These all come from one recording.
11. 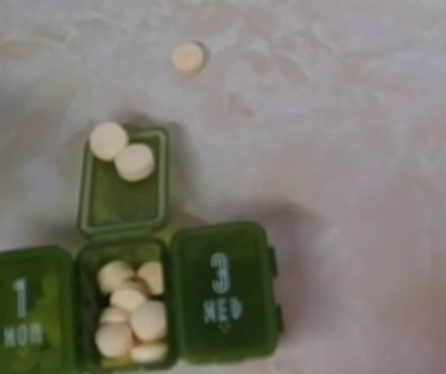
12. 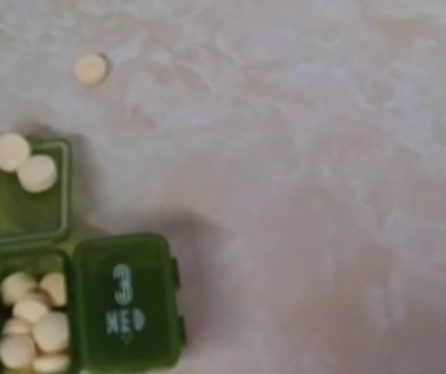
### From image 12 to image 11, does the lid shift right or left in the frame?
right

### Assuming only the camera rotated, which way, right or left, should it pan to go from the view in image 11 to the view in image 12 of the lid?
right

